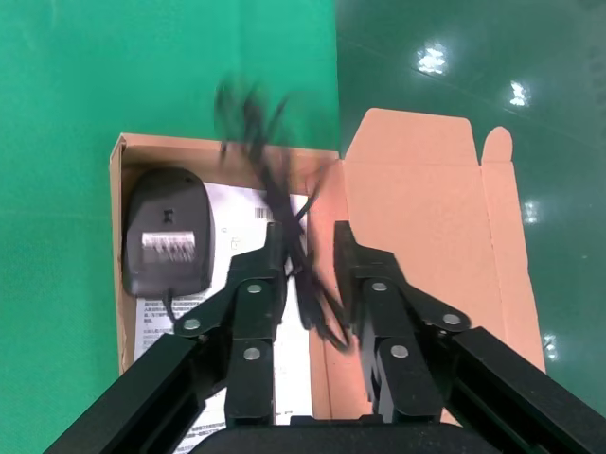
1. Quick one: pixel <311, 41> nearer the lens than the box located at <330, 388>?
no
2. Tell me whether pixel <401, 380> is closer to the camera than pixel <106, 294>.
yes
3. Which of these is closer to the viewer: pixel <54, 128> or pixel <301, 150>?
pixel <54, 128>
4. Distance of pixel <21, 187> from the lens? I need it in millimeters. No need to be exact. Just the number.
267
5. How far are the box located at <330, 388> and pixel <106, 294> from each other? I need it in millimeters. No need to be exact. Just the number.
206
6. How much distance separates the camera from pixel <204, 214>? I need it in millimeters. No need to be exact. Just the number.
290
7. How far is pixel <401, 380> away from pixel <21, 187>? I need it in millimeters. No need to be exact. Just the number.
285
